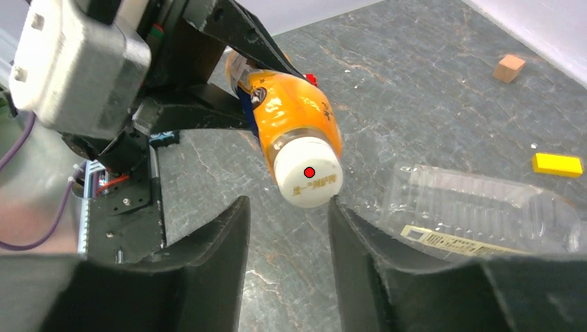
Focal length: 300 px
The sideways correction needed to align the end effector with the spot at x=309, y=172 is 0.9 centimetres right.
